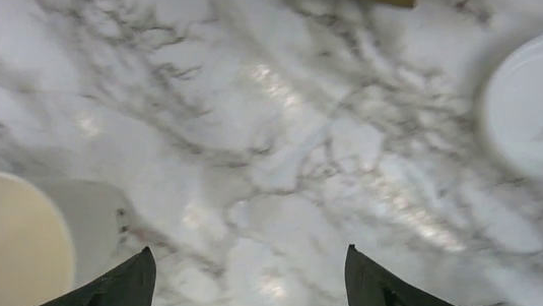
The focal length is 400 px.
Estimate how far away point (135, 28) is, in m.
0.292
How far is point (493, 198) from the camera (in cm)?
29.2
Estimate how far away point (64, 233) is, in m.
0.200
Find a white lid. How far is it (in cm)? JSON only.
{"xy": [533, 103], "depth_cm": 25.9}
